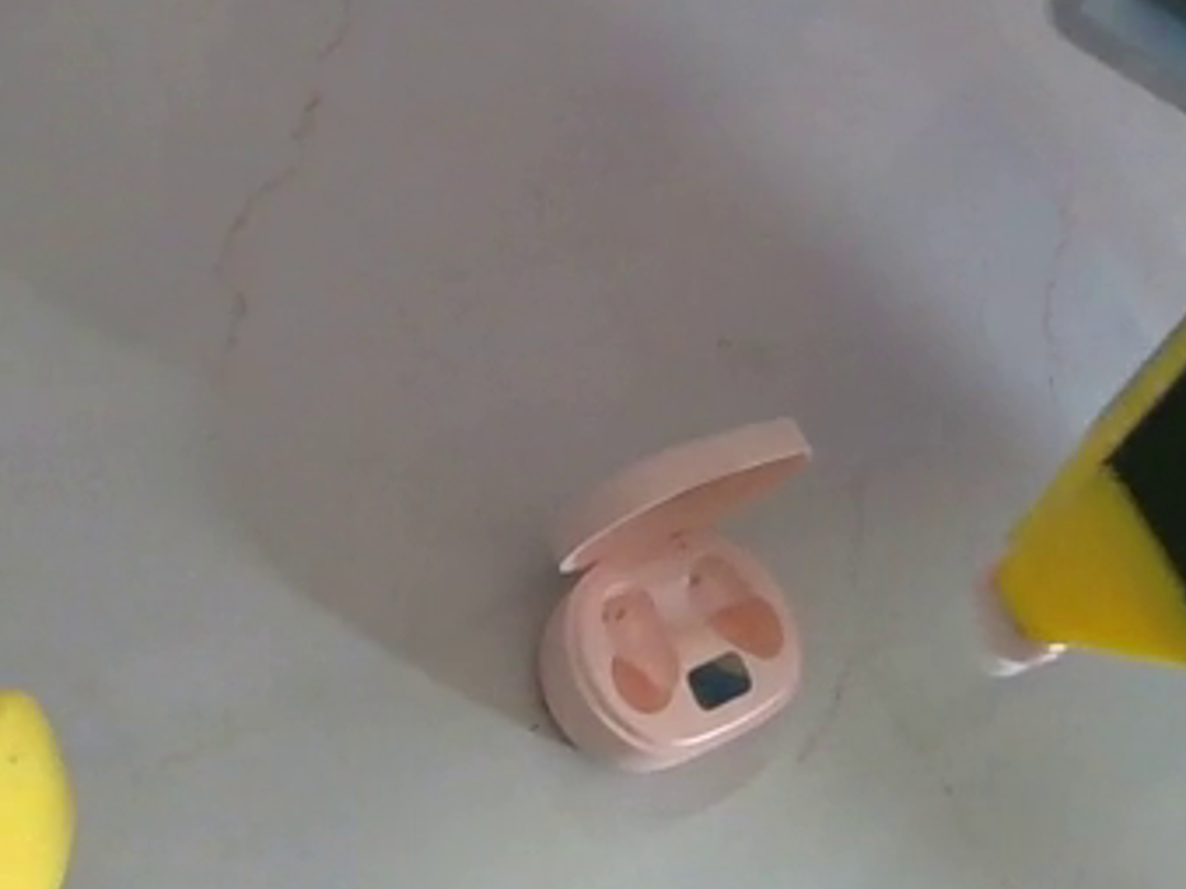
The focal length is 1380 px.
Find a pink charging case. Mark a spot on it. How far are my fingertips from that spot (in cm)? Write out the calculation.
Where the fingertips would meet: at (745, 758), depth ≈ 9.4 cm
Pink charging case: at (669, 649), depth ≈ 26.4 cm
Forward = object depth − fingertip depth = 26.4 − 9.4 = 17.0 cm
Right of the fingertips ≈ -1.2 cm
Down from the fingertips ≈ 4.2 cm
Distance = √(forward² + right² + down²) = √(17.0² + (-1.2)² + 4.2²) = 17.6 cm
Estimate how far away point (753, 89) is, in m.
0.442
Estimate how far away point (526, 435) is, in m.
0.297
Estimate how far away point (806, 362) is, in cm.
37.5
